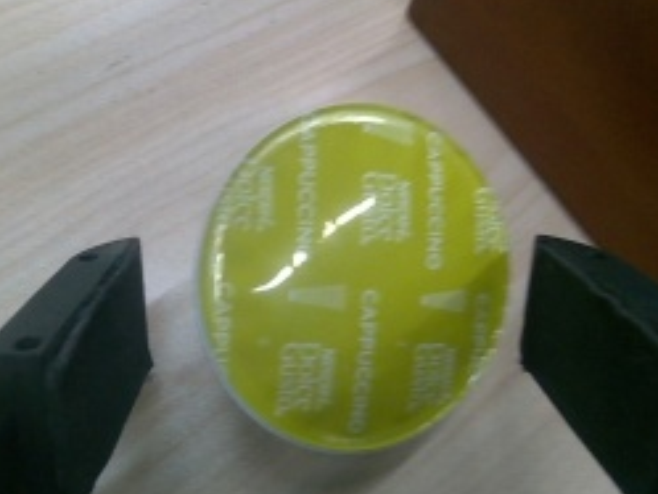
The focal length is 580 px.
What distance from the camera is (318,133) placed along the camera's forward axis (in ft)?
0.30

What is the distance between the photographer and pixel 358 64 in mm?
148

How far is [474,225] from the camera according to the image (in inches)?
3.55

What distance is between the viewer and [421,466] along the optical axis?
0.12 meters

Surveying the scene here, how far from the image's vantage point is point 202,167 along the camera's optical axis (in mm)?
131

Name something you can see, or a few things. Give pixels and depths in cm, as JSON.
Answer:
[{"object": "yellow-green coffee capsule", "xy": [355, 278], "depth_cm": 8.8}]

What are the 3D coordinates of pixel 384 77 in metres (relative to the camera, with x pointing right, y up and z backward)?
(0.014, 0.044, -0.148)

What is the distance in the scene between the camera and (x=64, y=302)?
7.2 centimetres

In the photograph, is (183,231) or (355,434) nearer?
(355,434)

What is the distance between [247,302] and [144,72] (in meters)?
0.08

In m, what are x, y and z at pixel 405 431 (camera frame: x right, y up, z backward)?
(0.012, -0.030, -0.093)

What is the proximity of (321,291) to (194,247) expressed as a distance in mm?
48

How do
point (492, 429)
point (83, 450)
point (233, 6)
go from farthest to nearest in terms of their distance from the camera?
point (233, 6)
point (492, 429)
point (83, 450)

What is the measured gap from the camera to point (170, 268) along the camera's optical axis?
122 mm

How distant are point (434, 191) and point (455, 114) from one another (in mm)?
61

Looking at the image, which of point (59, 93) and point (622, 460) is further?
point (59, 93)

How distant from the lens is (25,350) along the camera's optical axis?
0.210ft

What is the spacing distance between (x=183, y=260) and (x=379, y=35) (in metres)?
0.08
